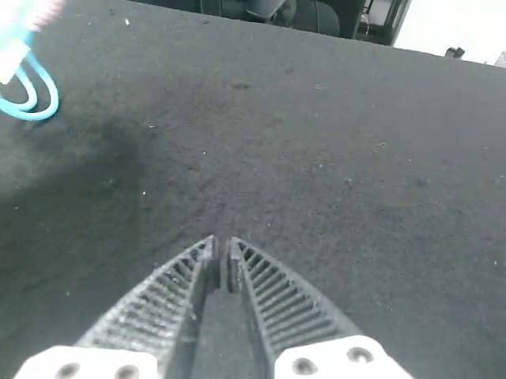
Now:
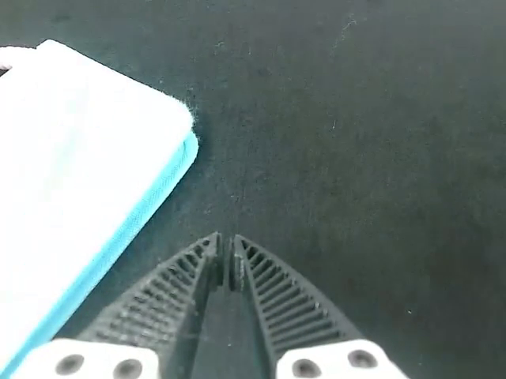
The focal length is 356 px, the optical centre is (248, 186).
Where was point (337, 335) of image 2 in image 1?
on the gripper
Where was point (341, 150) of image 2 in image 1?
[500, 295]
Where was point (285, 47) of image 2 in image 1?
[454, 168]
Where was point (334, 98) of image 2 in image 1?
[500, 236]
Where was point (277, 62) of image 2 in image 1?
[444, 181]
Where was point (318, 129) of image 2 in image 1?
[478, 264]
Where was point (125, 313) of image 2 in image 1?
on the gripper
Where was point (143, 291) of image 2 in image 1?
on the gripper
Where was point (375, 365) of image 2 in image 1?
on the gripper
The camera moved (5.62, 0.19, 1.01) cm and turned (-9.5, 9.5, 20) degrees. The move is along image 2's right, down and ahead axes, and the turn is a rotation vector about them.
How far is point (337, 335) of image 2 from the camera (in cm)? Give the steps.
Match in image 1: it moves with the camera, so can't triangulate
Estimated depth ≈ 8.7 cm
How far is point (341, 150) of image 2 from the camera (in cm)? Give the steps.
Match in image 1: (500, 295)
Lens distortion: small
With the camera's turn undone = (500, 295) rotated by (9.5, -9.5, -20) degrees = (427, 155)
Disparity in x = 427 - 341 = 86 px
Pixels from centre = 427 - 248 = 179 px
Depth = (focal length * move right - pixels from centre * move ahead) / disparity = (356 * 5.62 - 179 * 1.01) / 86 = (2000.72 - 180.79) / 86 = 1819.93 / 86 = 21.2 cm
